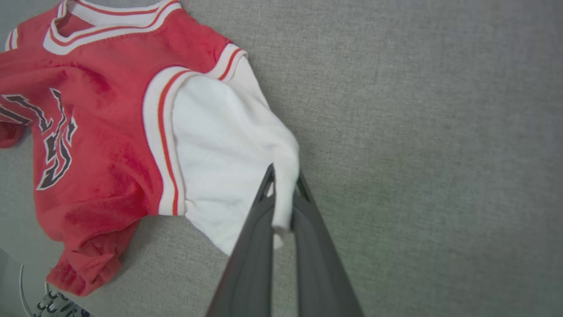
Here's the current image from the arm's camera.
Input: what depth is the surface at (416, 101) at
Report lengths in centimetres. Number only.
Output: 13.0
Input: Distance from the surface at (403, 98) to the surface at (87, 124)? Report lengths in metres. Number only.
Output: 0.223
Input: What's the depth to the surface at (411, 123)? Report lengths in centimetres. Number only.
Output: 13.0
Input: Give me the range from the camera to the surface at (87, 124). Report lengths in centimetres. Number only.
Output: 15.6
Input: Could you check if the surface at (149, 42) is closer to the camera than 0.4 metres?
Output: Yes
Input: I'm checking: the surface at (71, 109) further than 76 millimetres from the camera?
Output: Yes
